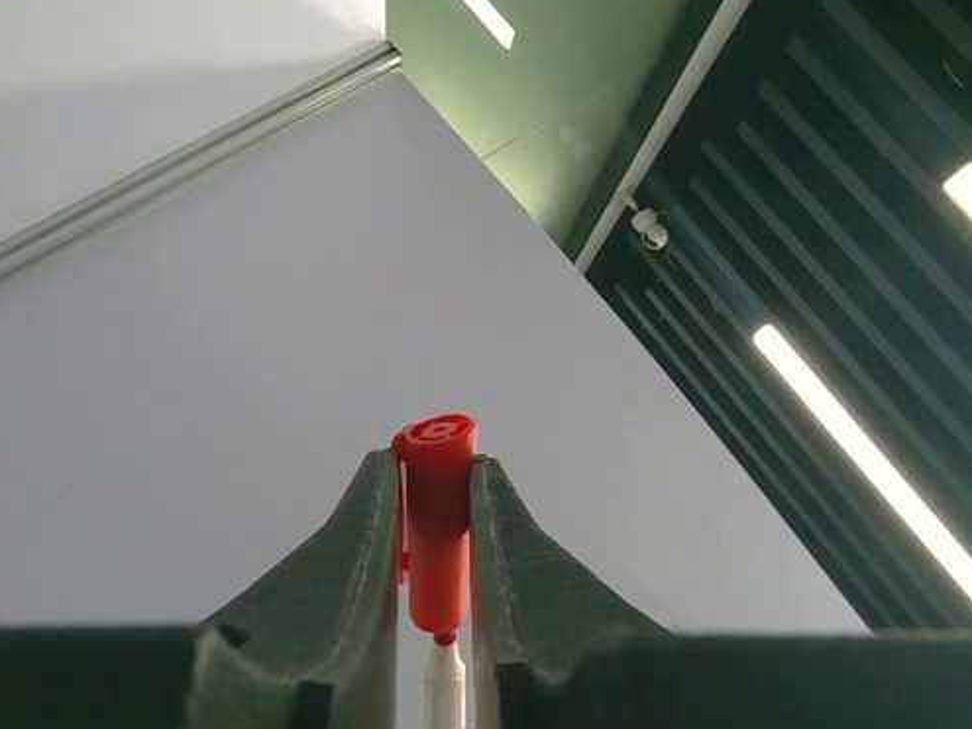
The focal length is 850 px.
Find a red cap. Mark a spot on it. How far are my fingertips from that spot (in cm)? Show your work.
Where the fingertips would meet: pixel (441, 473), depth ≈ 14.9 cm
Red cap: pixel (434, 447), depth ≈ 14.1 cm
Ahead = object depth − fingertip depth = 14.1 − 14.9 = -0.8 cm
Right of the fingertips ≈ -0.1 cm
Down from the fingertips ≈ -0.5 cm
Total distance = √(ahead² + right² + down²) = √((-0.8)² + (-0.1)² + (-0.5)²) = 0.9 cm
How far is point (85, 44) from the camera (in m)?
0.78
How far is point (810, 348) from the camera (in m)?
2.55
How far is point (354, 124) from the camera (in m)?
1.05
